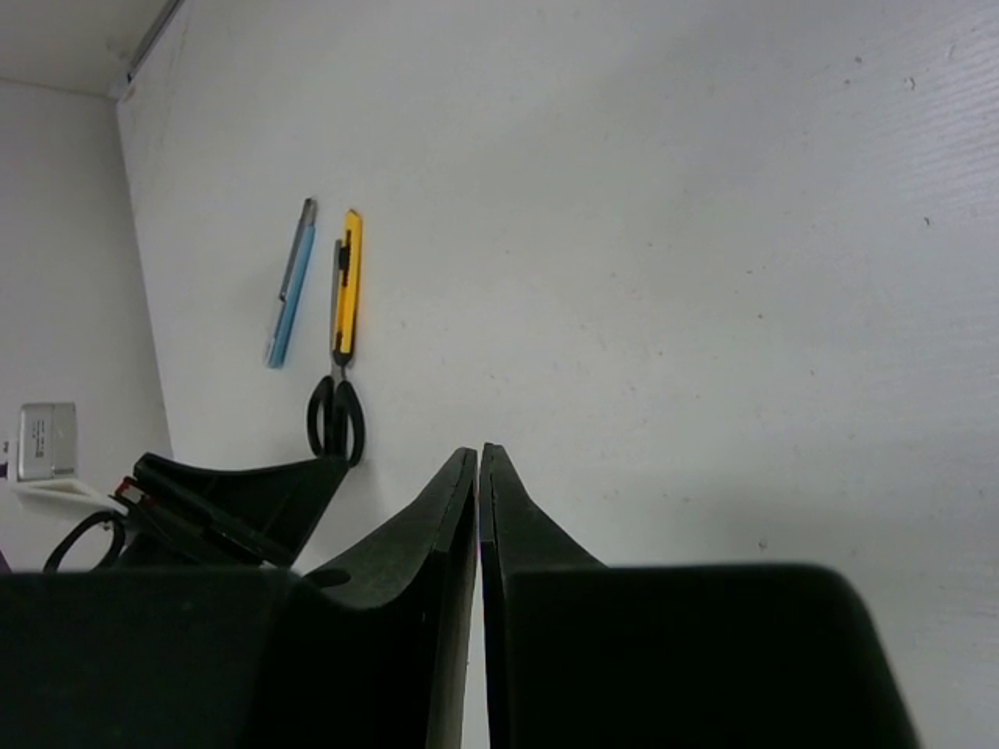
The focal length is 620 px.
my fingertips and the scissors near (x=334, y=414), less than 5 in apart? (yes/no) no
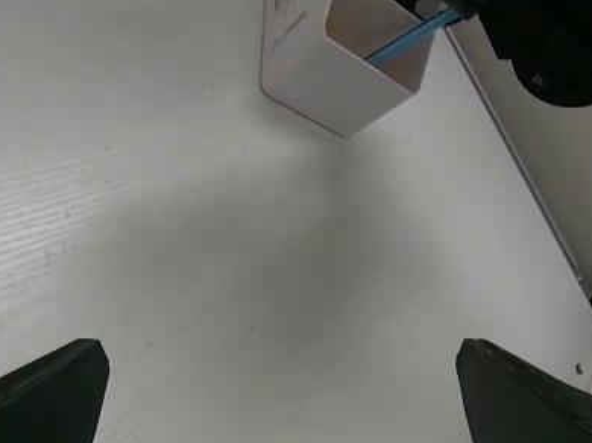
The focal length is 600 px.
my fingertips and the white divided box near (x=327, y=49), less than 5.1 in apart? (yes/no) no
